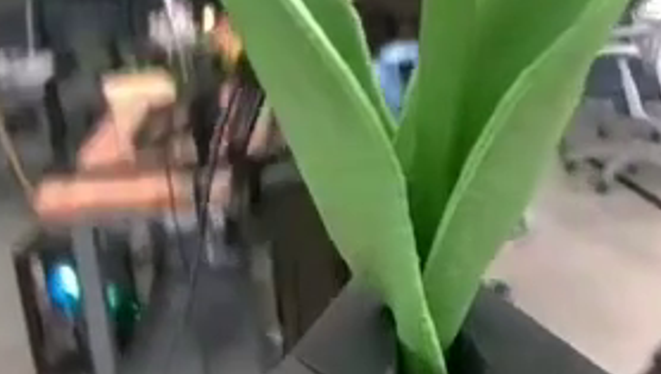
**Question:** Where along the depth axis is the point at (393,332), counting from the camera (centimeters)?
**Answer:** 8.3 cm

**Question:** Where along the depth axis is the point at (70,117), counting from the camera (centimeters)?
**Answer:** 419.2 cm

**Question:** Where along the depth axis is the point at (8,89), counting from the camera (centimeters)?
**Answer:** 416.8 cm

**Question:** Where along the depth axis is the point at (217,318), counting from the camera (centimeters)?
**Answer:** 262.9 cm

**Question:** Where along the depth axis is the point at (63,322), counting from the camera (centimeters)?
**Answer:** 253.8 cm

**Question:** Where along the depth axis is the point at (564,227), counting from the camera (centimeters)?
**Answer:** 357.5 cm

